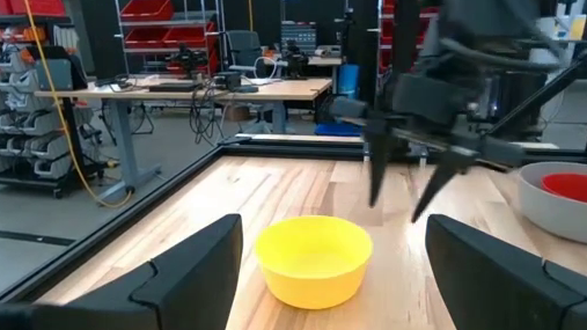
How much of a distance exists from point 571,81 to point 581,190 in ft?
0.712

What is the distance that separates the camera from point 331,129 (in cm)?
269.6

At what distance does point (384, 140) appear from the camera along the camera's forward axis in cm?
36.7

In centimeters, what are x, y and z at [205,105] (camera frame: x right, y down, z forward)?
(-53.7, -36.1, 231.0)

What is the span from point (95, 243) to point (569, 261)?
54.1 centimetres

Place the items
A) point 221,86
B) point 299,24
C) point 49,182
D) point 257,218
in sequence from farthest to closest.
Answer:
point 299,24, point 49,182, point 221,86, point 257,218

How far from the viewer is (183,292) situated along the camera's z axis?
68 mm

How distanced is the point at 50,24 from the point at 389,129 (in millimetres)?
2671

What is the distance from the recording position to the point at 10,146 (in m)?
2.514

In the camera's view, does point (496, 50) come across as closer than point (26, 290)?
Yes

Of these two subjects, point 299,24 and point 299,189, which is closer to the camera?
point 299,189

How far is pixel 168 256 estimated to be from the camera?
0.078 metres

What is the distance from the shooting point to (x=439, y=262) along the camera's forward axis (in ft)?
0.318

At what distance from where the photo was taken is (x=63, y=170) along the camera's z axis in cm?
256.2

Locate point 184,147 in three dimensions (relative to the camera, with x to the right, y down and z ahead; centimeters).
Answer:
(-94.4, -15.1, 328.2)

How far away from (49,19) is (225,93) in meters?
1.216

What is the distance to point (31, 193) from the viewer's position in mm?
2587

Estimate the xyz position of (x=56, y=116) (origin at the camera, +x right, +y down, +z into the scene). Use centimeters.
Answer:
(-159.2, -32.6, 253.9)

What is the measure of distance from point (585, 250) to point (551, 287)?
477 millimetres

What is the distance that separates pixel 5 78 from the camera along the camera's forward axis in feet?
8.046

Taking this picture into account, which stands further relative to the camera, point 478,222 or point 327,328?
point 478,222

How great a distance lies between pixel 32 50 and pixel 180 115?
2045 mm

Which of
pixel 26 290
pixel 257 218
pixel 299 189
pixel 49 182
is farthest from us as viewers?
pixel 49 182
